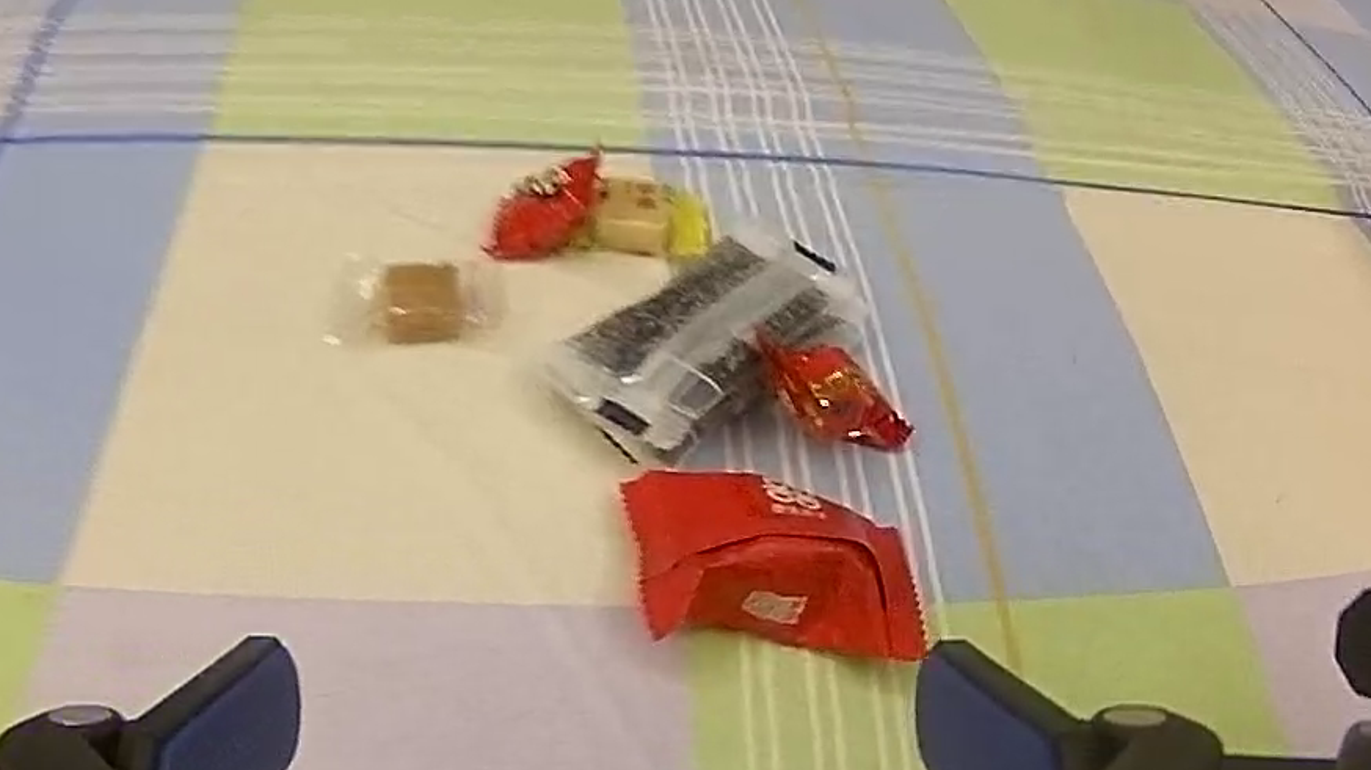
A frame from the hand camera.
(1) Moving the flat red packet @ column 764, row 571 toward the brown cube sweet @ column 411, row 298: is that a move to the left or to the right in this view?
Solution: left
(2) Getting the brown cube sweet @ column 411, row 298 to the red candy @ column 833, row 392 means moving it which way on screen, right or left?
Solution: right
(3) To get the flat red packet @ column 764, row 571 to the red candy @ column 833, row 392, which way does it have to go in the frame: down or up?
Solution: up
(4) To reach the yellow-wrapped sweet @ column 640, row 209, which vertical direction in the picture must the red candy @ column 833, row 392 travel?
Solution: up
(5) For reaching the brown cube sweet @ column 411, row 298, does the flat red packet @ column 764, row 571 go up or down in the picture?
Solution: up
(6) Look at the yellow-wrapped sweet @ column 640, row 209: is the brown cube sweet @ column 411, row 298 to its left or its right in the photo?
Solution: left
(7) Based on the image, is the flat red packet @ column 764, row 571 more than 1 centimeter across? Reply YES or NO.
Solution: YES
